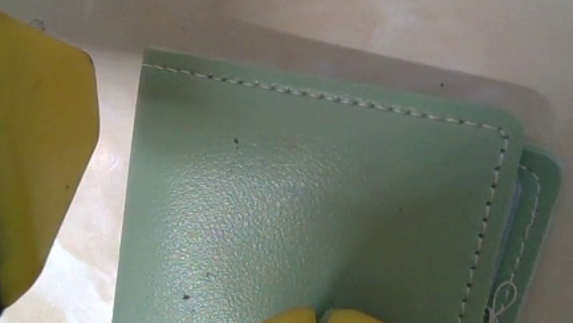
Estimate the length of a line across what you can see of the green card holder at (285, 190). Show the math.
True size ≈ 7.9 cm
Edges: (124, 223), (533, 271)
Apparent size = √((533 - 124)² + (271 - 223)²) = 412 px
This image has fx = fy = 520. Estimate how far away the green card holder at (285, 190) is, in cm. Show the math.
Depth = focal length × true size / apparent size = 520 × 7.9 / 412 = 10.0 cm
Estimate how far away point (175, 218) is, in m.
0.102
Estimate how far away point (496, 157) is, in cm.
8.5
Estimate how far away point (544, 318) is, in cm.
9.4
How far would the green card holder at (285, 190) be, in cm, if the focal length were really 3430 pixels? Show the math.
Depth = focal length × true size / apparent size = 3430 × 7.9 / 412 = 65.8 cm
